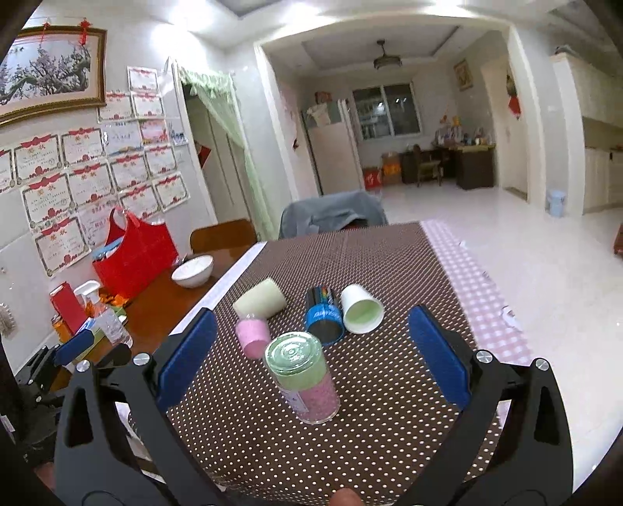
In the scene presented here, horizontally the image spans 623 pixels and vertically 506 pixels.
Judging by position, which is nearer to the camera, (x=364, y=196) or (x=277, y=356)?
(x=277, y=356)

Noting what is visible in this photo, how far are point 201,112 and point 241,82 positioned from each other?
54.2cm

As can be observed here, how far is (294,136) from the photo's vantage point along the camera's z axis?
2.86m

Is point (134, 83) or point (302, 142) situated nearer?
point (134, 83)

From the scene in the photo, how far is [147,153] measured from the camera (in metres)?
1.11

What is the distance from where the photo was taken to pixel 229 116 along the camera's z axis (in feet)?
6.65

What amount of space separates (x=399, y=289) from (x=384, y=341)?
156 millimetres

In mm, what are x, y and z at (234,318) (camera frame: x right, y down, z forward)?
(-187, 188, 537)

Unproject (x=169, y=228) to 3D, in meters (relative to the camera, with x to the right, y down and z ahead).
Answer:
(-0.874, -0.072, 1.279)

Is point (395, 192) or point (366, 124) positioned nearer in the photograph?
point (395, 192)

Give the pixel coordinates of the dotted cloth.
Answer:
(350,448)

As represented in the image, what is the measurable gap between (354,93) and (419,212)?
3080 mm

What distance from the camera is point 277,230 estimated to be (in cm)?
271.2

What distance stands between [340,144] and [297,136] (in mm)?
967

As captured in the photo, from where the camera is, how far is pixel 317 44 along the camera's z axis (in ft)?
8.84

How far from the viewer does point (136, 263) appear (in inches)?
32.13

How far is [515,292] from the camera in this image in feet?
3.85

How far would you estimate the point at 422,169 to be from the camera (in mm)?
4120
